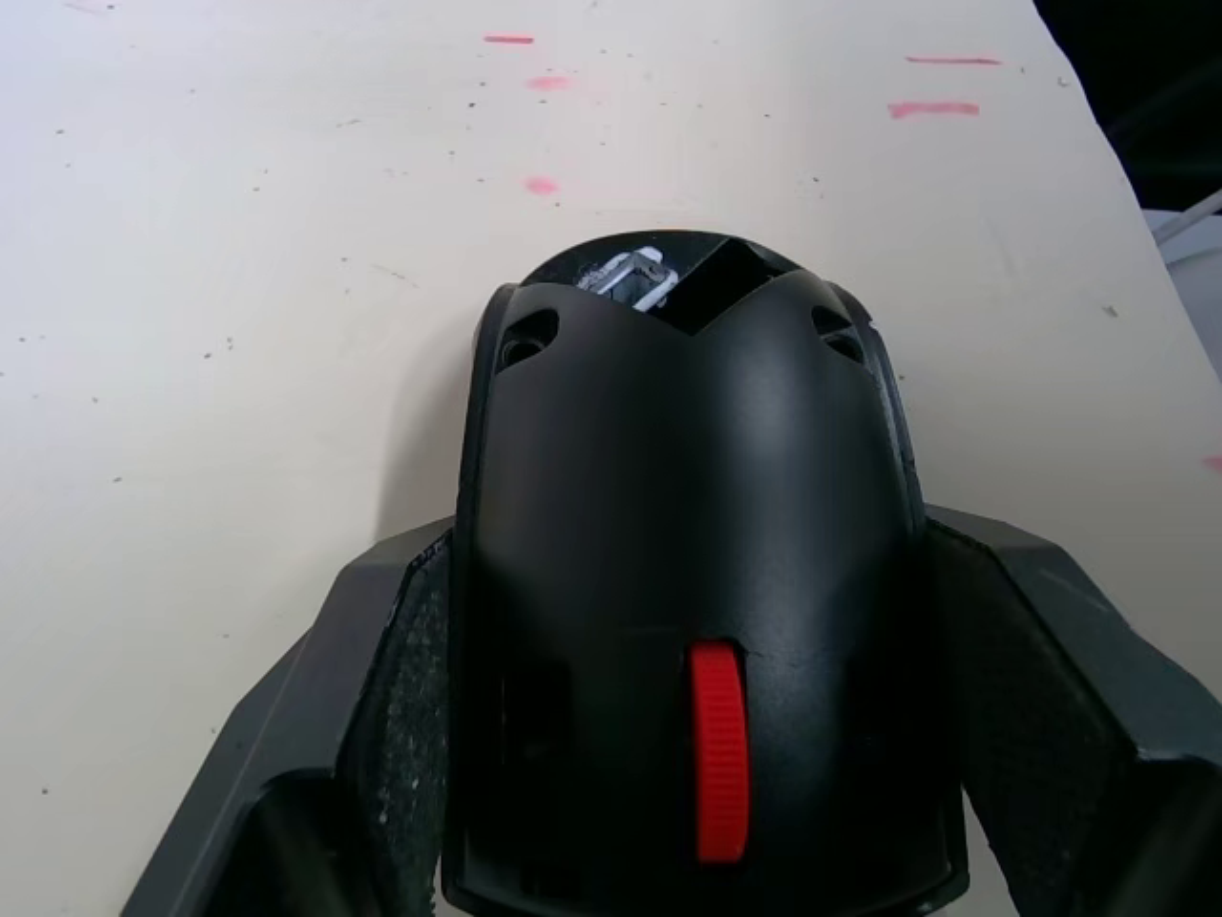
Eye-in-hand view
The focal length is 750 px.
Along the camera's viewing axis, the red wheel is 67 millimetres out.
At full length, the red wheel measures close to 20 millimetres.
